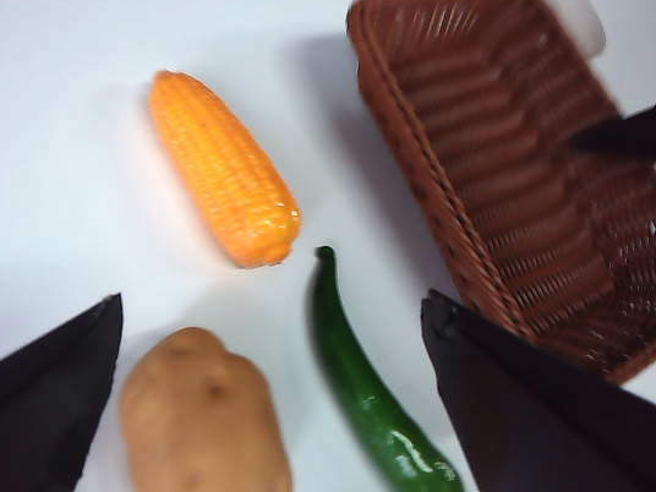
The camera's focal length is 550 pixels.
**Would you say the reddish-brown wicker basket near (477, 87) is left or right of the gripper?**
Right, as far as I can tell.

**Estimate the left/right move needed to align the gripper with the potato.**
Looks like 30 mm to the left.

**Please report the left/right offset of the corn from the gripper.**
15 mm to the left.

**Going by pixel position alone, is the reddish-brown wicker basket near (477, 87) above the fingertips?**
Yes.

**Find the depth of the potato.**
218 mm, roughly.

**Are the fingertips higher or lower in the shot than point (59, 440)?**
The fingertips are higher in the shot.

